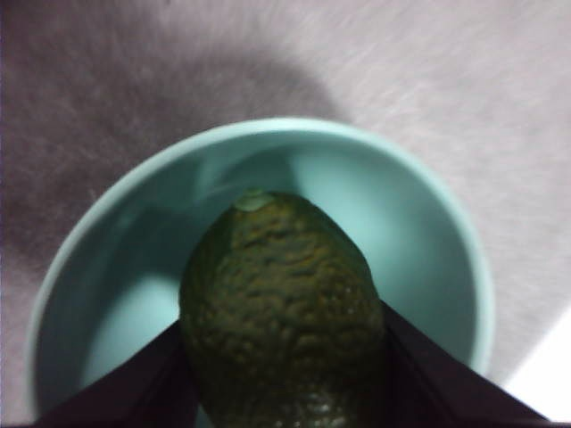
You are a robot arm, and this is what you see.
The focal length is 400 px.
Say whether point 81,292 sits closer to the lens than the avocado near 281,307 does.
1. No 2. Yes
1. No
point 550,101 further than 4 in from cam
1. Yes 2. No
1. Yes
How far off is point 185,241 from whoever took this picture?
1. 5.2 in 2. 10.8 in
1. 5.2 in
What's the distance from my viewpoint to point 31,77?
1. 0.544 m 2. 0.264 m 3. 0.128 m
3. 0.128 m
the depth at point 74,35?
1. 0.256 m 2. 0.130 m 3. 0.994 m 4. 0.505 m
2. 0.130 m
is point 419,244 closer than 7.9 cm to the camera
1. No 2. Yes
1. No
